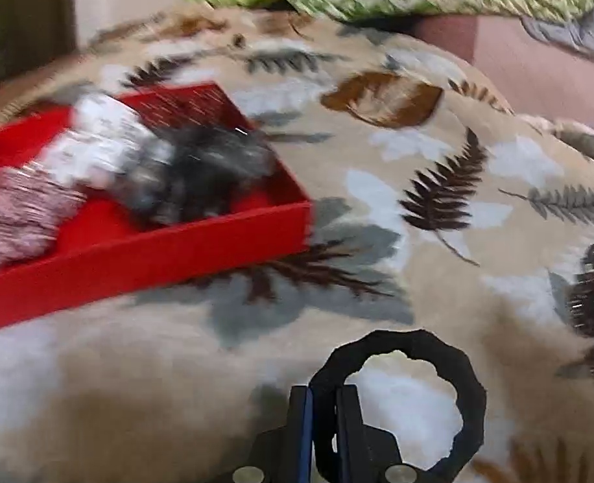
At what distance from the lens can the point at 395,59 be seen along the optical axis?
20.92 inches

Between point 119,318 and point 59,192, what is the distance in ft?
0.35

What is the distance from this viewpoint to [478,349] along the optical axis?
0.20 m

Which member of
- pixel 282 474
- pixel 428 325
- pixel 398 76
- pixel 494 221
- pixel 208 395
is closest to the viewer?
pixel 282 474

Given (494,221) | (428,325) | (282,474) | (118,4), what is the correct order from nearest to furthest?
(282,474) < (428,325) < (494,221) < (118,4)

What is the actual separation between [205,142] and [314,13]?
49.6 centimetres

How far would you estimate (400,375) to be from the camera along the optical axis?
0.582ft

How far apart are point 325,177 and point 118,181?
16.0 centimetres

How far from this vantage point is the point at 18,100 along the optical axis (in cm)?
40.6

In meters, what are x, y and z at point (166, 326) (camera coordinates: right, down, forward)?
(-0.065, 0.041, 0.188)

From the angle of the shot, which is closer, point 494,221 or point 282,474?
point 282,474

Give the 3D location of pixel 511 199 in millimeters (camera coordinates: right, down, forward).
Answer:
(202, -45, 340)

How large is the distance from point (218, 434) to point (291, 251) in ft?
0.39

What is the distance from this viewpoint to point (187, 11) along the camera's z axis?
60.1 cm

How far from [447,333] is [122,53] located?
564 mm

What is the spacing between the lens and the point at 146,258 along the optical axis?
0.644 ft

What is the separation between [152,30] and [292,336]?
63.3cm

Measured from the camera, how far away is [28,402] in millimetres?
143

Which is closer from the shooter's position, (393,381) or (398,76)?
(393,381)

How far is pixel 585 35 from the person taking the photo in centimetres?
46.3

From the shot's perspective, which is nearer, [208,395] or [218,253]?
[208,395]

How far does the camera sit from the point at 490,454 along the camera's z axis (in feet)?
0.49

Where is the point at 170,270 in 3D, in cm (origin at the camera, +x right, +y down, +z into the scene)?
(-6.8, 1.4, 20.6)
